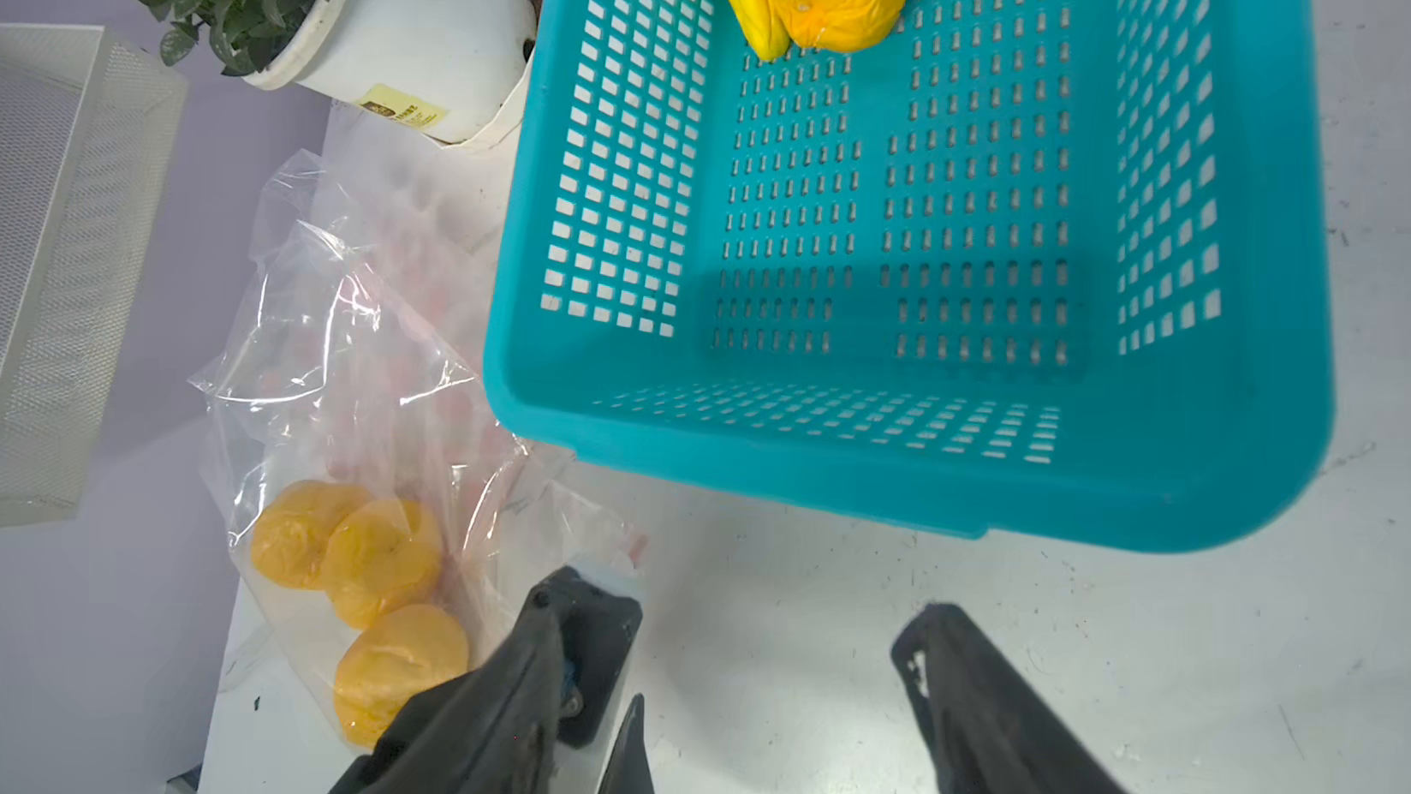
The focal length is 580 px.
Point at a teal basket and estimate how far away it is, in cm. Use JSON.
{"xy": [931, 281], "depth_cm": 26.1}
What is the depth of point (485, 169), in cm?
46.1
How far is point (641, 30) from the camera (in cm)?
30.7
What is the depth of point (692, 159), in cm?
32.9
